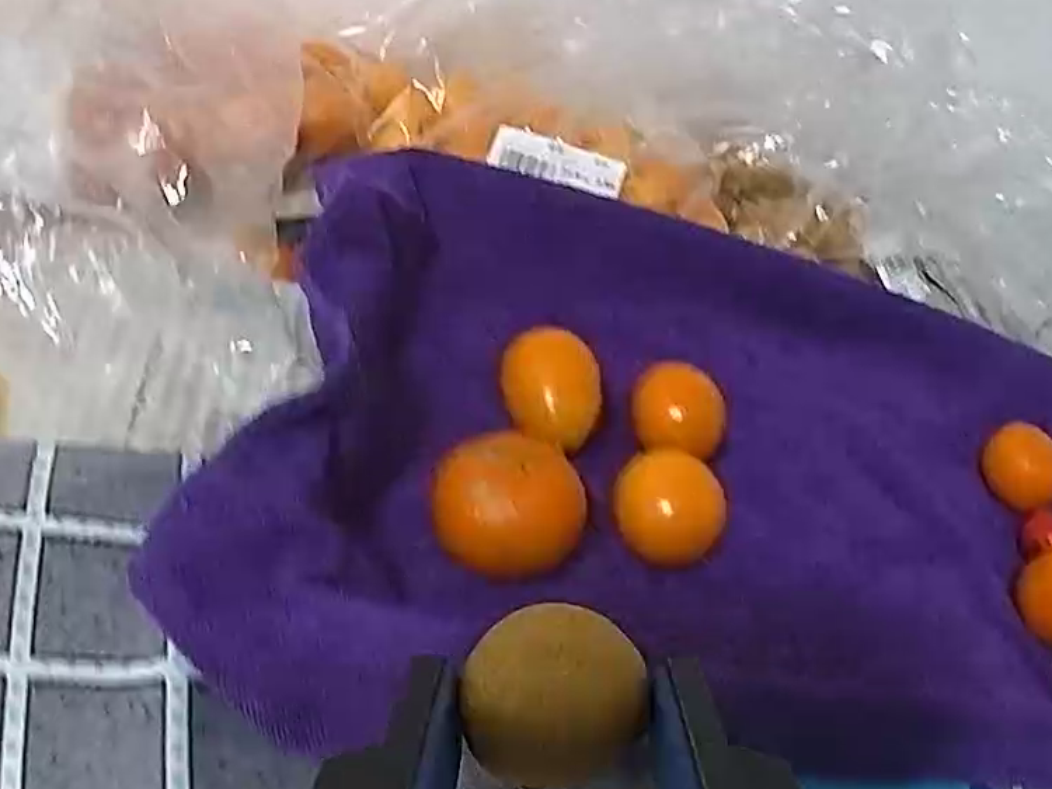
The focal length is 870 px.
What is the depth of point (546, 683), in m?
0.111
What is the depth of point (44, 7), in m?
0.231
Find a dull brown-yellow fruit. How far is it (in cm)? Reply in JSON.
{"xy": [554, 701], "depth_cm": 11.1}
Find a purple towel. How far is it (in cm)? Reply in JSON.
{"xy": [850, 625], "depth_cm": 26.6}
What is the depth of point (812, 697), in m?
0.201
